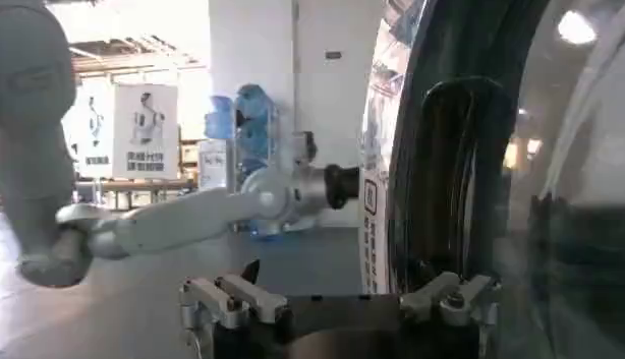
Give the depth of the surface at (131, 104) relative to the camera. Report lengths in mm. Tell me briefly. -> From the viewpoint of this photo, the surface at (131, 104) is 3055 mm away.
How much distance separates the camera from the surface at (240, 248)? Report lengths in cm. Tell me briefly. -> In this image, the depth of the surface at (240, 248) is roughly 252.3 cm.
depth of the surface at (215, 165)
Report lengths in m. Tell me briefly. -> From the viewpoint of this photo, the surface at (215, 165) is 3.338 m away.
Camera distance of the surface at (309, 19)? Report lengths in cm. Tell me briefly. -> From the lens, the surface at (309, 19) is about 341.9 cm away.
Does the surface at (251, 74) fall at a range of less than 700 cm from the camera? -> yes
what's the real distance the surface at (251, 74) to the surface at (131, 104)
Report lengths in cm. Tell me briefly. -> The 3D distance between the surface at (251, 74) and the surface at (131, 104) comes to 119.1 cm.
